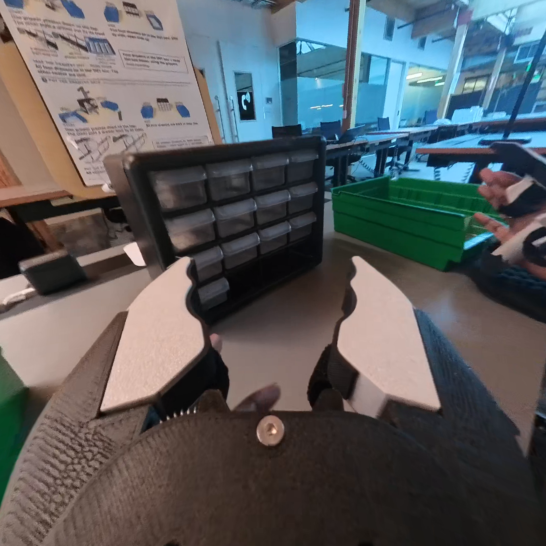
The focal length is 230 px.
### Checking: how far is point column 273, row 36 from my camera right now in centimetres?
About 466.5 centimeters.

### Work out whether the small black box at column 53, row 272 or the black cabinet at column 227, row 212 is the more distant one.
The small black box.

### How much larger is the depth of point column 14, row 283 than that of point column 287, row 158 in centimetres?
About 16.8 centimeters.

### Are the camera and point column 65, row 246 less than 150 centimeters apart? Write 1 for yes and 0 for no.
0

